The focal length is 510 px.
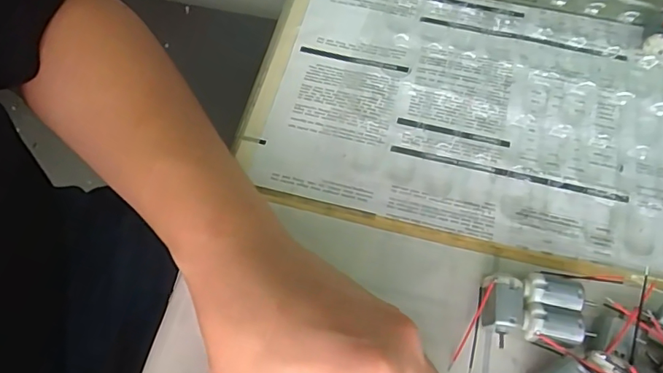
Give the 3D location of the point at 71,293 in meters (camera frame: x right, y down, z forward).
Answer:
(-0.182, 0.075, 0.353)

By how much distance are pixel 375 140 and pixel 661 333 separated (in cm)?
17.5

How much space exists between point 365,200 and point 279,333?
118 millimetres

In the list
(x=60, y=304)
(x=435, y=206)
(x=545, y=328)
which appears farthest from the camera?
(x=60, y=304)

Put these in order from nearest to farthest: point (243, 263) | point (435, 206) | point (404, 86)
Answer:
1. point (243, 263)
2. point (435, 206)
3. point (404, 86)

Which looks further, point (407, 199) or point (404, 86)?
point (404, 86)

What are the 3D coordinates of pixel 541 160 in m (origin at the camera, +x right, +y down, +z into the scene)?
(0.124, -0.015, 0.299)

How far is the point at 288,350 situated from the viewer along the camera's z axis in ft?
0.598

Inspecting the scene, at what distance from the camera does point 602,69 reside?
0.330 meters

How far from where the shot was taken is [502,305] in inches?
9.64

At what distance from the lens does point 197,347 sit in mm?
249

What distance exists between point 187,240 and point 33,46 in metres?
0.167

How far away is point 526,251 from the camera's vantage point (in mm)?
274

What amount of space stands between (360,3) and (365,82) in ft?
0.222

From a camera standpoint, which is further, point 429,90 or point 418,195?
point 429,90

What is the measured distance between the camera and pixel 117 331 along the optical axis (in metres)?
0.362

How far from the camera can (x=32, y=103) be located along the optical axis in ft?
1.006

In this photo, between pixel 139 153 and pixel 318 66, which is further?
pixel 318 66

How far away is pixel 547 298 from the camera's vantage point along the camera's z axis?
248mm

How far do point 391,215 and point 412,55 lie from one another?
0.369 feet

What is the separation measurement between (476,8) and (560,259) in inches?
7.16

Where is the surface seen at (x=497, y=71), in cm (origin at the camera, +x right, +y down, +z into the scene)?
(10.7, -7.3, 32.5)

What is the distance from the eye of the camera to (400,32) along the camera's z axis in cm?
33.9
